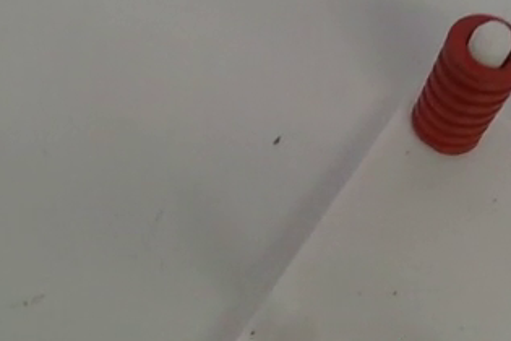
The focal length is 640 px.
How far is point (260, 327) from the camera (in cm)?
22.8
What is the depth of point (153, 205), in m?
0.251
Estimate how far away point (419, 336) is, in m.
0.228
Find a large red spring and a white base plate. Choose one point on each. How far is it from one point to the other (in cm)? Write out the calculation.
Large red spring: pixel (464, 94), depth ~ 22.6 cm
White base plate: pixel (464, 257), depth ~ 24.2 cm
Offset across the image ~ 6.0 cm
Depth offset = 24.2 - 22.6 = 1.6 cm
Distance = sqrt(offset across the image**2 + depth offset**2) = sqrt(6.0**2 + 1.6**2) = 6.2 cm
